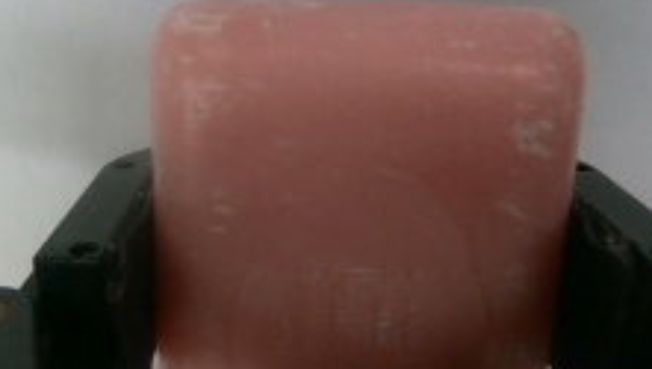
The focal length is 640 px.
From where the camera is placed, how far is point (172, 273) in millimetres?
73

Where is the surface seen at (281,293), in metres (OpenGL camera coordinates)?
(-0.005, -0.012, -0.070)

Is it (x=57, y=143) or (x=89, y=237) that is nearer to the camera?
(x=89, y=237)

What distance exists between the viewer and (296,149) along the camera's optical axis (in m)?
0.07

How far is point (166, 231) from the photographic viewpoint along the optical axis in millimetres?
72

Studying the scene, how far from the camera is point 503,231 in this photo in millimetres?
69

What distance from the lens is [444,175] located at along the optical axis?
6.7 centimetres

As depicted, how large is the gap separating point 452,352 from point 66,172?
0.07 m

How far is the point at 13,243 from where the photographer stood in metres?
0.11

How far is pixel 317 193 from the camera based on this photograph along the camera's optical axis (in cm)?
6.7

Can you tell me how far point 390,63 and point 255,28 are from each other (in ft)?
0.05

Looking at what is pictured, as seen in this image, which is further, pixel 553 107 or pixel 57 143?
pixel 57 143

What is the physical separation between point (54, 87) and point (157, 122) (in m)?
0.04

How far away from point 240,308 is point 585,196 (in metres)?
0.04

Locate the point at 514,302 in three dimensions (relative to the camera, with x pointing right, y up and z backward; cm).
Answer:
(2.1, -1.3, -7.3)

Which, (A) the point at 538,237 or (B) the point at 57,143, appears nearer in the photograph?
(A) the point at 538,237

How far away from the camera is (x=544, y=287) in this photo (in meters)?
0.07

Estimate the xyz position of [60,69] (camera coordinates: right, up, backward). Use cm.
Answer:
(-4.4, 1.9, -10.2)

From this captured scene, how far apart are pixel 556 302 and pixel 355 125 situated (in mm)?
33

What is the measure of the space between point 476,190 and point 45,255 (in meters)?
0.04

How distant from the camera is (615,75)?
111 millimetres
